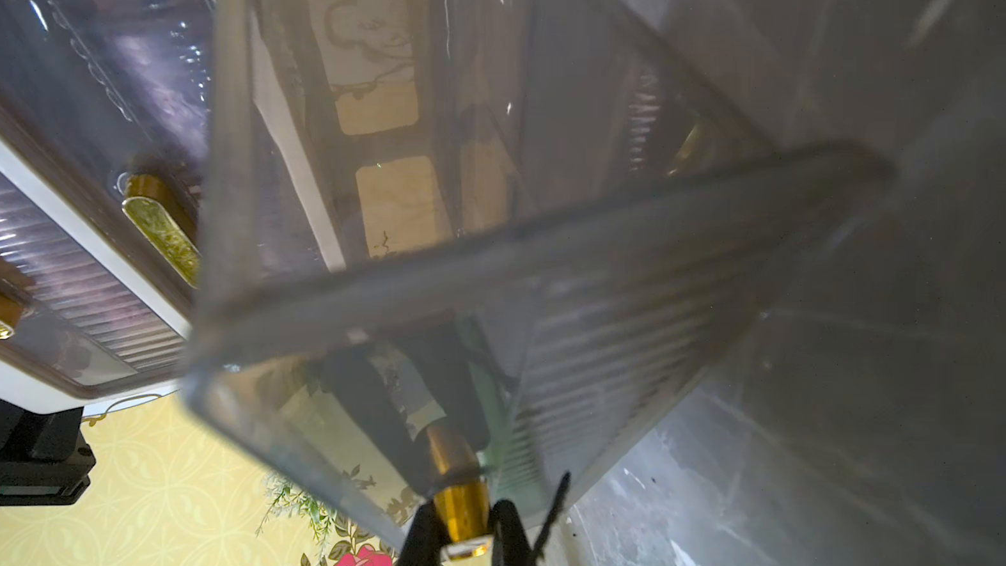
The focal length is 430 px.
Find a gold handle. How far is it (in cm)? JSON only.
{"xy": [156, 213], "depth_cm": 14.8}
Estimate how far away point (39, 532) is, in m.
0.728
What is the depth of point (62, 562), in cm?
70.8
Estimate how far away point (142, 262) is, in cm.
17.1
